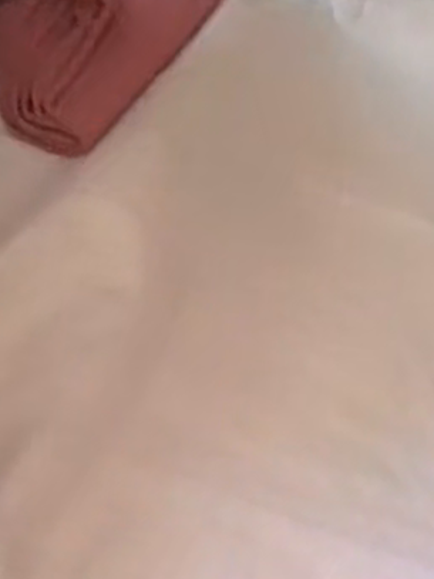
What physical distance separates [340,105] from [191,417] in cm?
20.2

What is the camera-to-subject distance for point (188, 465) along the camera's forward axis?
45.6cm

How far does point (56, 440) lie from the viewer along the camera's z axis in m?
0.45

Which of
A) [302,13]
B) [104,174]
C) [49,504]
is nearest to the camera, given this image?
[49,504]

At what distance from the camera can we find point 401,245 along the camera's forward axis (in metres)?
0.54

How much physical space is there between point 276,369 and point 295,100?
158 mm

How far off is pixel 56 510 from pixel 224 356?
10.5cm

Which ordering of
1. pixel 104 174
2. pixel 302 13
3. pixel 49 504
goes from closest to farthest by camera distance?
1. pixel 49 504
2. pixel 104 174
3. pixel 302 13

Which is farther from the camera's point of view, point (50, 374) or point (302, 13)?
point (302, 13)

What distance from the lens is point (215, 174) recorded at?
0.54 metres

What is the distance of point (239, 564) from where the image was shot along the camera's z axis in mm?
432

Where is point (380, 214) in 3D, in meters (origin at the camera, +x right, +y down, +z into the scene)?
(0.080, -0.037, 0.546)

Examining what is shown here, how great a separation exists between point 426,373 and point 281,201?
11.1 cm

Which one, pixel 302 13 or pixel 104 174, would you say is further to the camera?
pixel 302 13

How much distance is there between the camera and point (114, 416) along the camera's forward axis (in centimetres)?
46.3

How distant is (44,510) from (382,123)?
277 millimetres

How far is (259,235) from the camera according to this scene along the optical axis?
0.52 meters

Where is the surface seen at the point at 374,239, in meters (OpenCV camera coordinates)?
(0.076, -0.024, 0.536)

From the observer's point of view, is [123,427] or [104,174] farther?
[104,174]

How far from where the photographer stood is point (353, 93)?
23.10 inches

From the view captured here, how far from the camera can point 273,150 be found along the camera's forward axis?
1.811 ft

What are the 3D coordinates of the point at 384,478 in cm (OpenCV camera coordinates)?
(7.2, 8.1, 46.3)

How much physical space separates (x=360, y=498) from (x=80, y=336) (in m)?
0.14
